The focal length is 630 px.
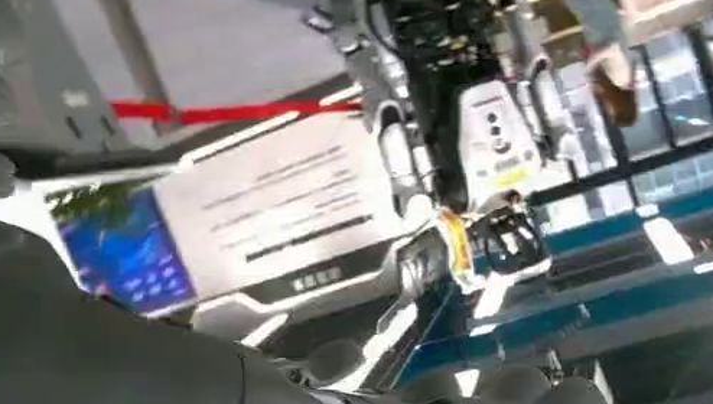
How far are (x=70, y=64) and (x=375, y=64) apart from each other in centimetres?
86.2

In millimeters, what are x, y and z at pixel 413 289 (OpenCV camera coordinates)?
(488, 729, 5181)

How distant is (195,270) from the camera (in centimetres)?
864.8

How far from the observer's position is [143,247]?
28.852 feet

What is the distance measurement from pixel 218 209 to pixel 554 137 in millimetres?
6800

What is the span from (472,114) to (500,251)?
1.509ft

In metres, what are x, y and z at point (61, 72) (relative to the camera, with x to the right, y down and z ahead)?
(-0.603, -0.266, 1.385)

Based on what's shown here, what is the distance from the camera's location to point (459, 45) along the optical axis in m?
1.96

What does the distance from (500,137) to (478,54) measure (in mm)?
293

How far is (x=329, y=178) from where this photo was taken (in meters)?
7.89

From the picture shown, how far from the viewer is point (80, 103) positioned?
4.572 feet

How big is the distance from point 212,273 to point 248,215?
97.3cm

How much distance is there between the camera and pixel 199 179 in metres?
8.43

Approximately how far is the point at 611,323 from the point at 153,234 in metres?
6.48

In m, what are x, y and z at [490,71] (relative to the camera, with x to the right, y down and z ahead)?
(0.431, -0.418, 1.978)

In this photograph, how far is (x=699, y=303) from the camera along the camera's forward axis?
3777mm

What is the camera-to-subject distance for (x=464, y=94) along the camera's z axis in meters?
1.91

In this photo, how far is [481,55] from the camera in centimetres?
199.7
